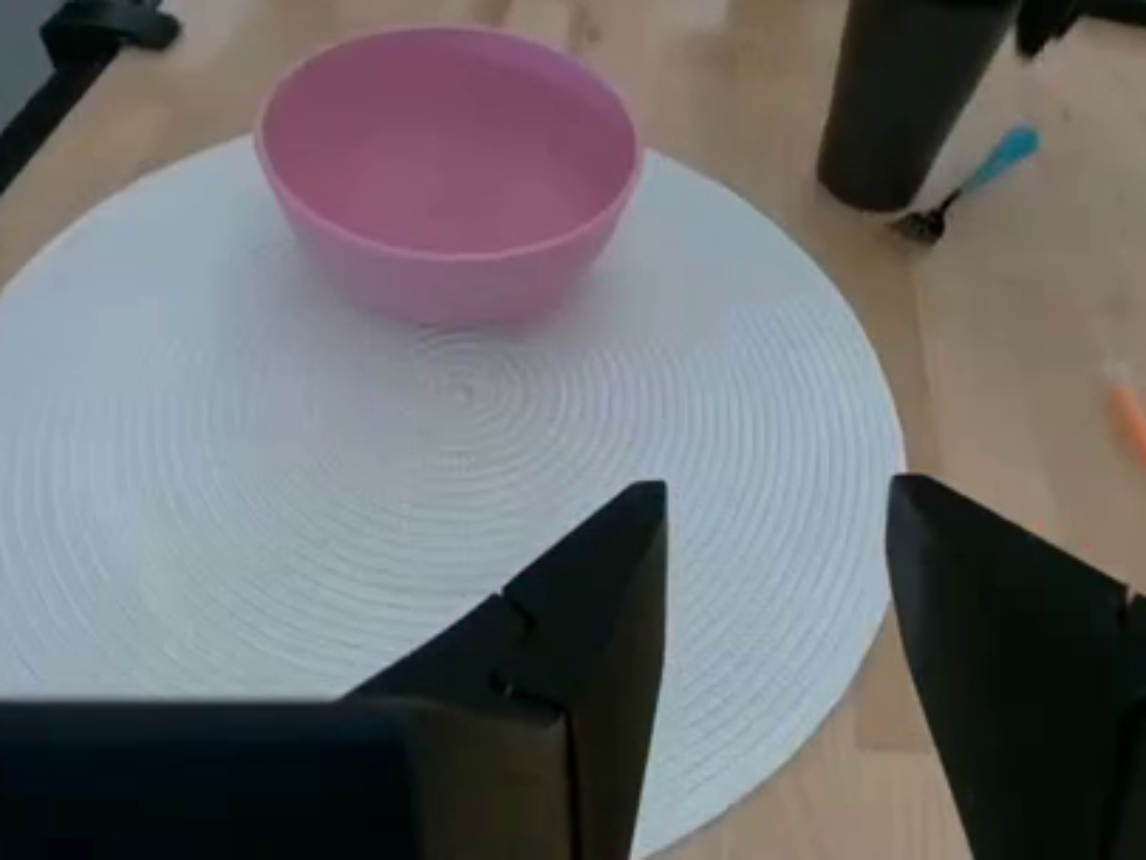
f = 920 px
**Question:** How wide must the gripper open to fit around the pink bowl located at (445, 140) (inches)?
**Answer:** The pink bowl located at (445, 140): about 5.6in.

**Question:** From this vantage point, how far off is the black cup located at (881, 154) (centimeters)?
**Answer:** Around 46.6cm.

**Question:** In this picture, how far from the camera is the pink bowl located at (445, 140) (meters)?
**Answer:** About 0.422m from the camera.

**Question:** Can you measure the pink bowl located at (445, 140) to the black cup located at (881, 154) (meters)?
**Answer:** ~0.216m

